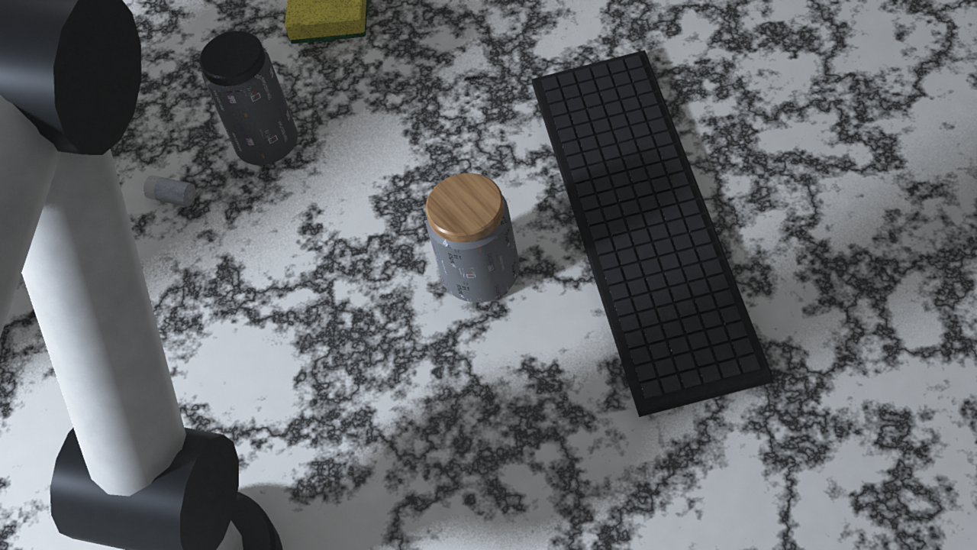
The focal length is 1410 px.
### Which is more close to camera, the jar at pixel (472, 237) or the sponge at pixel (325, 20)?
jar

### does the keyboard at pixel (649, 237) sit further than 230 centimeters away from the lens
No.

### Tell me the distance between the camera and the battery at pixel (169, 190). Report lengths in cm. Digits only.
153

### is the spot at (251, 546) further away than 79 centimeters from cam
Yes.

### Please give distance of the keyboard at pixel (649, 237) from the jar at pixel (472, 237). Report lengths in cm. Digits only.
20

